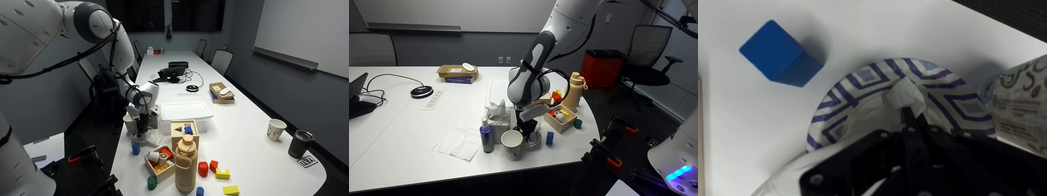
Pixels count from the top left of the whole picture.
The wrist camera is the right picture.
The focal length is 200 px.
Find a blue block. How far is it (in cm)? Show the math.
Location: (777, 53)
Opposite edges: (764, 75), (797, 40)
Size in pixels = sqrt((797 - 764)**2 + (75 - 40)**2) = 48 px
Physical size ~ 3.0 cm
Distance from the camera = focal length * physical size / size in pixels = 200 * 3.0 / 48 = 12.5 cm
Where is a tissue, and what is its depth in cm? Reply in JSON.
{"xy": [906, 95], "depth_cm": 17.0}
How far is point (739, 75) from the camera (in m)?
0.19
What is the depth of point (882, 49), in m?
0.20
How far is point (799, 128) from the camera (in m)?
0.19
